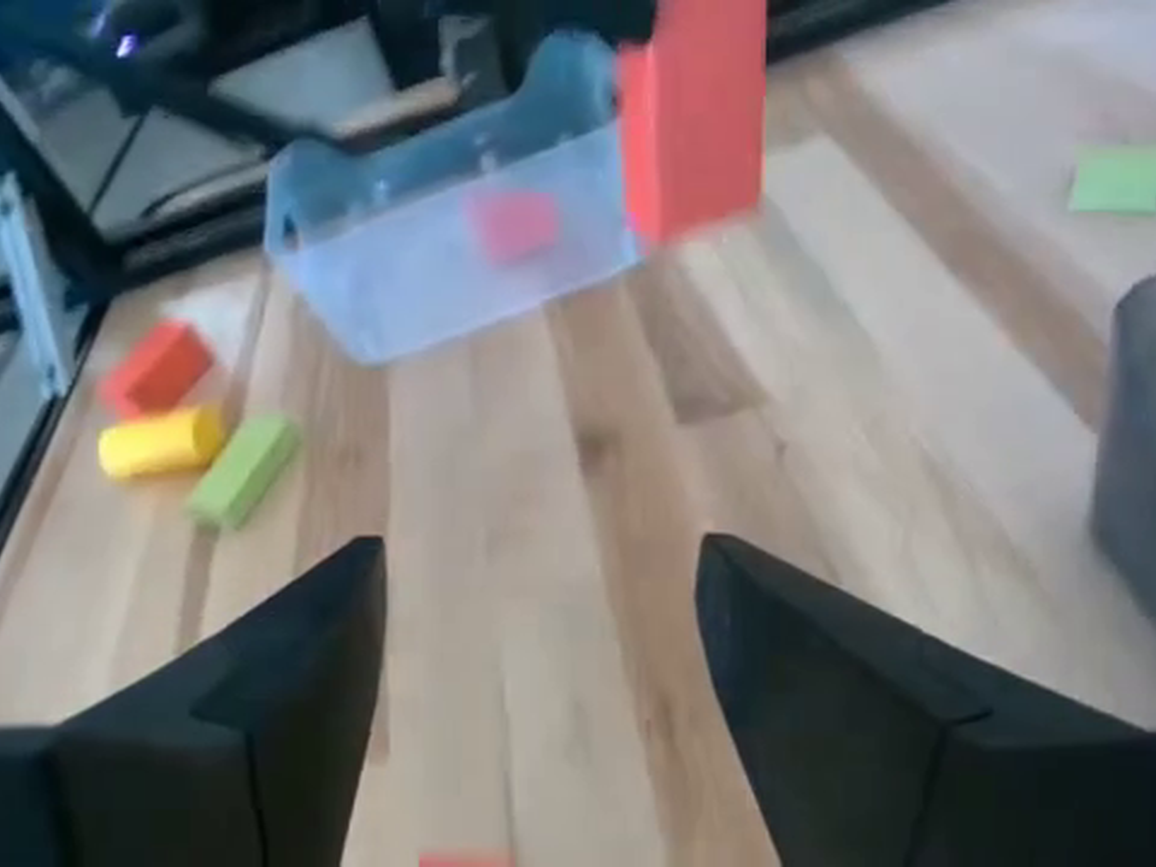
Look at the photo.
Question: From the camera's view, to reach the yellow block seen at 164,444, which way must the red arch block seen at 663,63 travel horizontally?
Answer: Left.

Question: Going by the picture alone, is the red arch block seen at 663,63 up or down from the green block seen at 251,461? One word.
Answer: Up.

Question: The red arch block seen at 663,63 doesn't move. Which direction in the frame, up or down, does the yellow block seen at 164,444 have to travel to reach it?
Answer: Up.

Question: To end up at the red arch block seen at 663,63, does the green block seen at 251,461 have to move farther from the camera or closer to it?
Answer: Closer.

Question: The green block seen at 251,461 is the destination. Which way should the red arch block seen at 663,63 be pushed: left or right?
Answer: Left.

